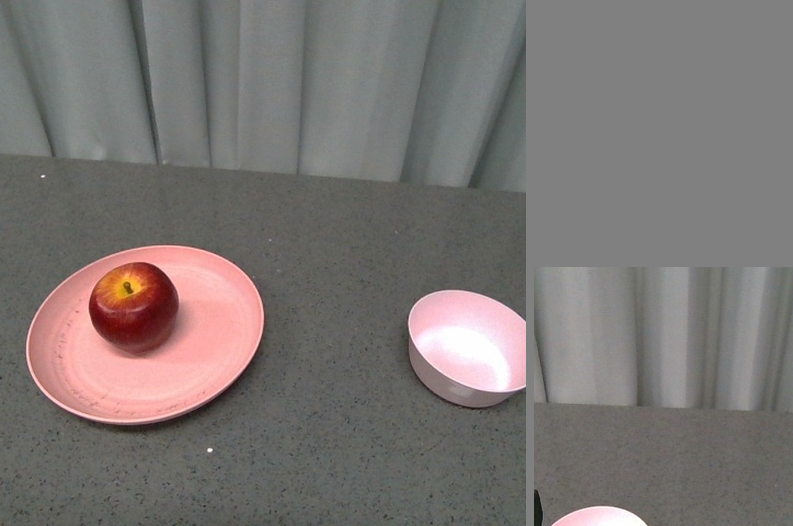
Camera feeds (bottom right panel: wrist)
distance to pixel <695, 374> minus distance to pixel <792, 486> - 18 cm.
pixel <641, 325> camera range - 70 cm.
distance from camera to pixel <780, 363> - 74 cm.
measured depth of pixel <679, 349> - 69 cm.
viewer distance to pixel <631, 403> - 75 cm.
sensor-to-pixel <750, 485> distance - 55 cm.
